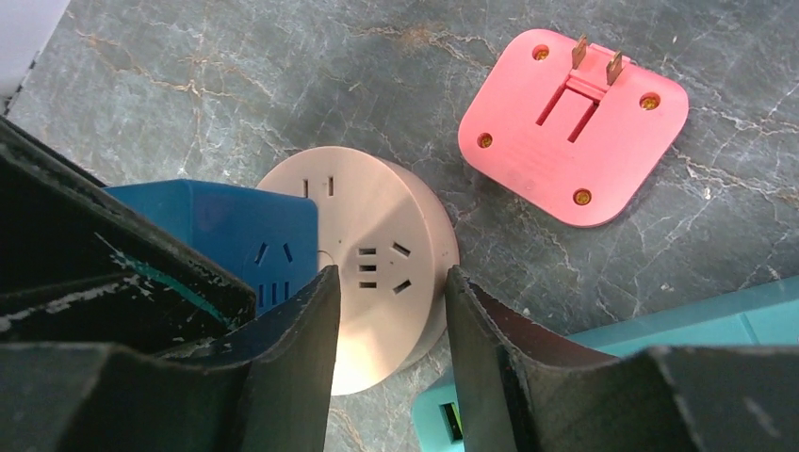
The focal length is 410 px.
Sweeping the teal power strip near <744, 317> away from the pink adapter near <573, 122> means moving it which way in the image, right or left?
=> right
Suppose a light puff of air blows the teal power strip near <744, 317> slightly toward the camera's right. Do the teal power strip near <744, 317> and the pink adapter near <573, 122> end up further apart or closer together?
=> further apart
